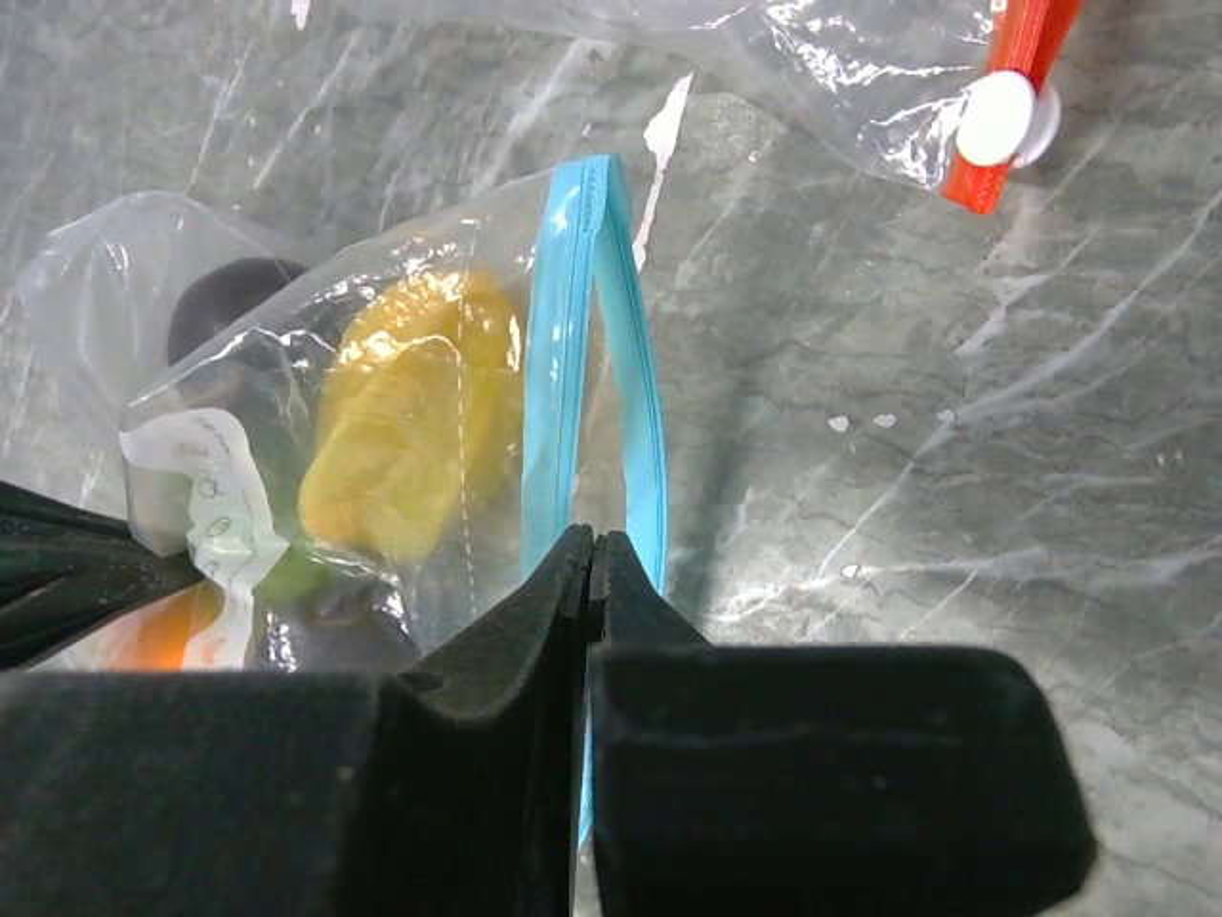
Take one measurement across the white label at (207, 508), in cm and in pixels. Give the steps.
True span ≈ 7.3 cm
Opposite edges: (180, 413), (247, 646)
Span in pixels = √((247 − 180)² + (646 − 413)²) = 242 px
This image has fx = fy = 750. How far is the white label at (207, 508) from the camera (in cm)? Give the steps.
Depth = focal length × true span / span in pixels = 750 × 7.3 / 242 = 22.6 cm
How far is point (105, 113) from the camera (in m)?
0.38
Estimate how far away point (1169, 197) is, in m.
0.14
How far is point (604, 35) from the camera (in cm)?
20.8
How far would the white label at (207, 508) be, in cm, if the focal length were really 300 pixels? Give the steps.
Depth = focal length × true span / span in pixels = 300 × 7.3 / 242 = 9.0 cm
